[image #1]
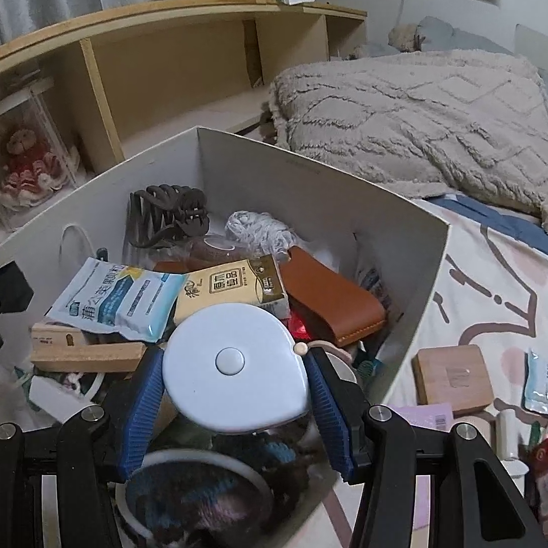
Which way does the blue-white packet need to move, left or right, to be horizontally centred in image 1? right
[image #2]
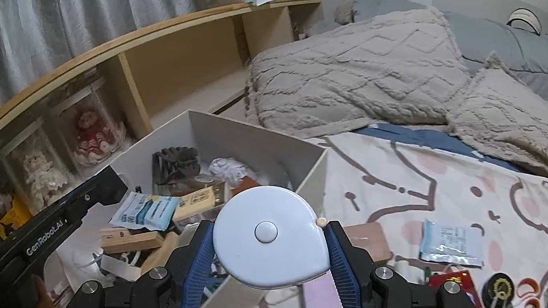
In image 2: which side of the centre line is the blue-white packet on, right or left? right
